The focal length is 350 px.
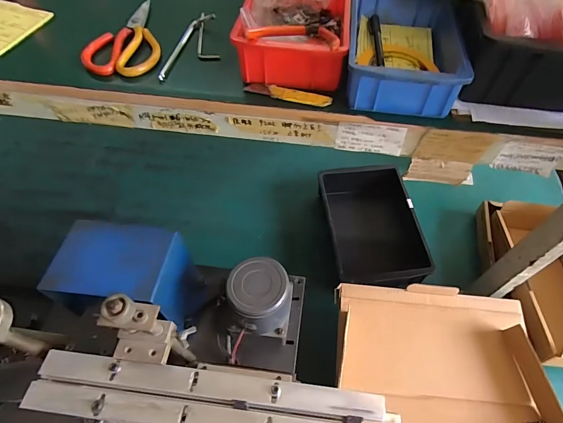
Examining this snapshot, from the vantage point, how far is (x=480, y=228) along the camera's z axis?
804mm

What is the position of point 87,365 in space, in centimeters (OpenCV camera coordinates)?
(-19.9, 15.9, 38.2)

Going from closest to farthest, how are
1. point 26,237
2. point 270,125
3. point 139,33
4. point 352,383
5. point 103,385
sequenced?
point 103,385
point 270,125
point 139,33
point 352,383
point 26,237

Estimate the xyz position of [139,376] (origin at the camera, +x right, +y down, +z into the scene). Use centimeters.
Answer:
(-14.7, 17.2, 38.2)

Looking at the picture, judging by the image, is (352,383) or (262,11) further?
(352,383)

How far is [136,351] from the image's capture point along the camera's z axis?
372mm

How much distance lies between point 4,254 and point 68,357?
62.4cm

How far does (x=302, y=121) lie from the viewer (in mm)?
431

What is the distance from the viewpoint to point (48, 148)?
1.067m

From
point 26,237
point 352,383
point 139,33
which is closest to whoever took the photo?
point 139,33

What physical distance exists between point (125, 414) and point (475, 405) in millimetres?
491

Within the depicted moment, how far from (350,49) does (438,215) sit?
2.092ft

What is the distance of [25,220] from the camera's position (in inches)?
34.72

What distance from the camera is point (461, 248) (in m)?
0.836

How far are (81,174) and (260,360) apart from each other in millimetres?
755

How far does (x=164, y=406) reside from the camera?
14.28 inches

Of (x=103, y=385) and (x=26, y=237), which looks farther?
(x=26, y=237)

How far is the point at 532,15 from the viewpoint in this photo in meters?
0.339

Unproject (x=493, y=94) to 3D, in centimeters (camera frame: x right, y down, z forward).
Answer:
(24.9, -13.7, 39.1)

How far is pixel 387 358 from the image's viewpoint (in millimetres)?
561

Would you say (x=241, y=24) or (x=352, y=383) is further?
(x=352, y=383)

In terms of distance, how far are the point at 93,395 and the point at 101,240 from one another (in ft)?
0.583

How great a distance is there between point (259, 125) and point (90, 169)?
0.721 metres
